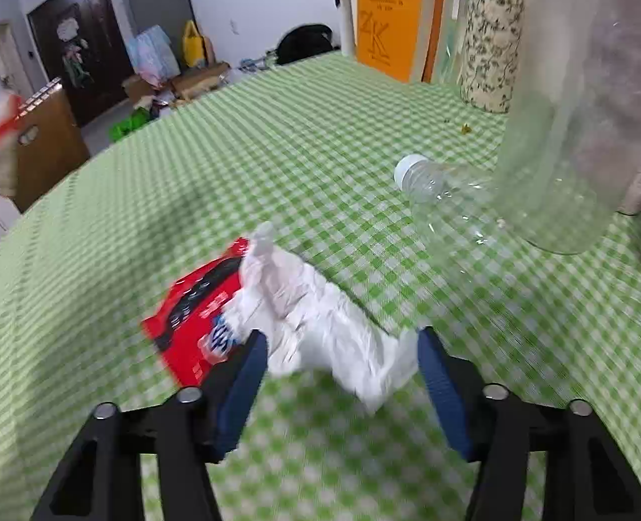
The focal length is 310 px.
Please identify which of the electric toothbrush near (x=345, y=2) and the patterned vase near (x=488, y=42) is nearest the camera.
The patterned vase is closer.

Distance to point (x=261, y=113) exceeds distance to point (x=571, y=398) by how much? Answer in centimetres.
The gap is 24.0 cm.

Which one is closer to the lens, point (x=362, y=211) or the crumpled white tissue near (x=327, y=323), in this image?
The crumpled white tissue near (x=327, y=323) is closer to the camera.

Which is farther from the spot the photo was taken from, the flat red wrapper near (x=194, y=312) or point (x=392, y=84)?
Point (x=392, y=84) is the farther one.

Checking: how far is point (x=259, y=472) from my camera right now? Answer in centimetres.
Maybe 12.6 cm.

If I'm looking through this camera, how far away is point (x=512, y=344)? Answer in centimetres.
It's about 14.3 cm away.

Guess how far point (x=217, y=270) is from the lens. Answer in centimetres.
The depth is 18.1 cm.

